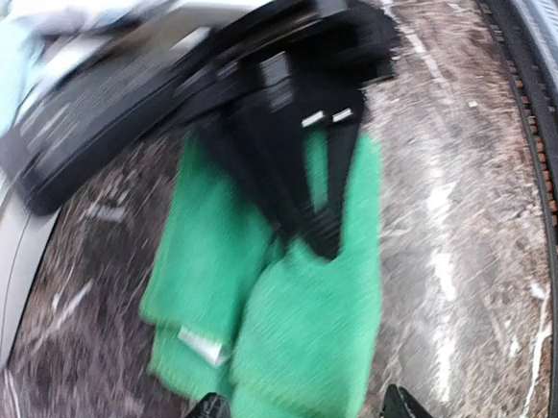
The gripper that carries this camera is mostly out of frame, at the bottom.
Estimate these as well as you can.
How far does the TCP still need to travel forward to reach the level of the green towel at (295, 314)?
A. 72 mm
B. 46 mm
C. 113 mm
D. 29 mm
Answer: B
